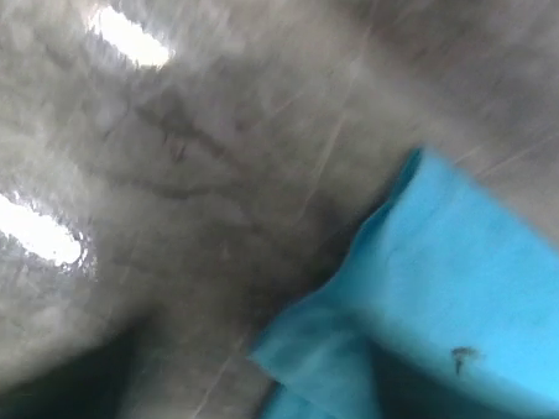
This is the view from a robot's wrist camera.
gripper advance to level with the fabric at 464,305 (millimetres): 14
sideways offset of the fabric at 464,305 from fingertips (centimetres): 7.4 right
